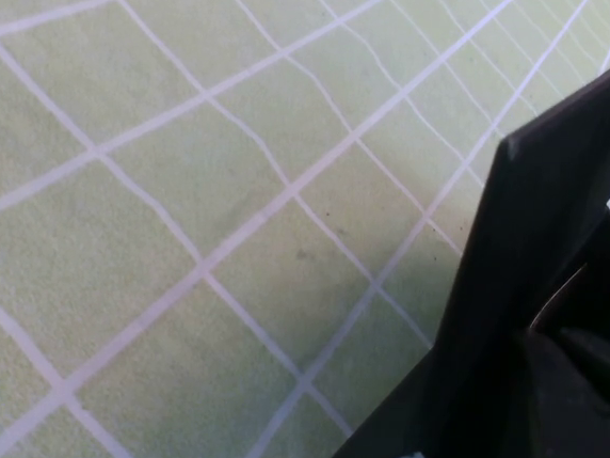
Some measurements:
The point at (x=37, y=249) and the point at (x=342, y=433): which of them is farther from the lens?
The point at (x=342, y=433)

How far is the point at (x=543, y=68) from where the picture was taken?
37.7 centimetres

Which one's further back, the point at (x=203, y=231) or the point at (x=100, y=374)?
The point at (x=203, y=231)

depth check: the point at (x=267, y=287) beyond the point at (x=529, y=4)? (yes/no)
No

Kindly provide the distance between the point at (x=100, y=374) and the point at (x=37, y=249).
3.0 centimetres

